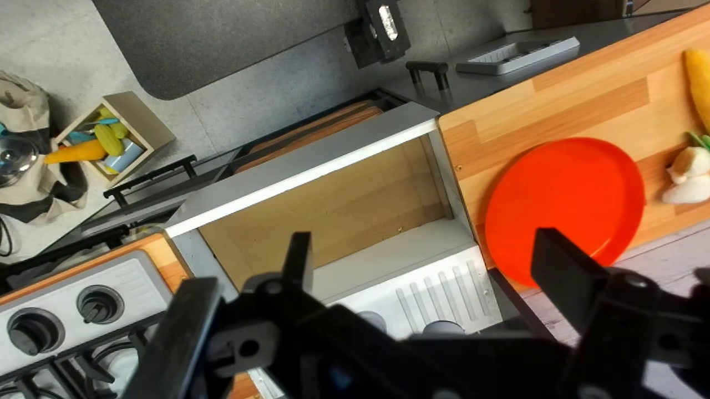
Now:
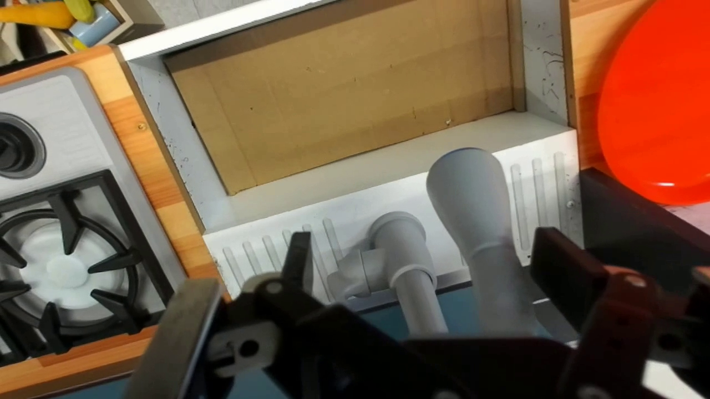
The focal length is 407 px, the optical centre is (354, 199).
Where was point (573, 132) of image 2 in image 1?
[477, 246]
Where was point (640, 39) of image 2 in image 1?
[505, 191]
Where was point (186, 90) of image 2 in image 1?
[210, 238]
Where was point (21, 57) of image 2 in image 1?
[65, 182]
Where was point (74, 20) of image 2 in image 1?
[107, 154]
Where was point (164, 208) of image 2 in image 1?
hidden
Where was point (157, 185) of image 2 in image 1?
hidden
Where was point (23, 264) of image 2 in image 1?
[112, 379]
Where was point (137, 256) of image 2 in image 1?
hidden
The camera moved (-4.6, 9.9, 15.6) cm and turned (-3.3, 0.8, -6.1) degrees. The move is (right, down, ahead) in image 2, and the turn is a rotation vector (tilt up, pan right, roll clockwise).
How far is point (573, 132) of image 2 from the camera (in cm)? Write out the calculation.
Match in image 1: (477, 246)
Lens distortion: small
With the camera's turn undone = (477, 246) rotated by (3.3, -0.8, 6.1) degrees = (466, 235)
Shift in x = 466 - 573 = -107 px
Pixels from centre = 466 - 354 = 112 px
Depth = (focal length · move right - pixels from centre · move ahead) / shift = (407 · (-4.6) - 112 · 15.6) / (-107) = (-1872.2 - 1747.2) / (-107) = -3619.4 / (-107) = 33.8 cm
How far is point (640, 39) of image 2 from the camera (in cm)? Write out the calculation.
Match in image 1: (505, 191)
Lens distortion: small
With the camera's turn undone = (505, 191) rotated by (3.3, -0.8, 6.1) degrees = (500, 183)
Shift in y = 183 - 39 = 144 px
Pixels from centre = 183 - 199 = -16 px
Depth = (focal length · move down - pixels from centre · move ahead) / shift = (407 · 9.9 - (-16) · 15.6) / 144 = (4029.3 - (-249.6)) / 144 = 4278.9 / 144 = 29.7 cm
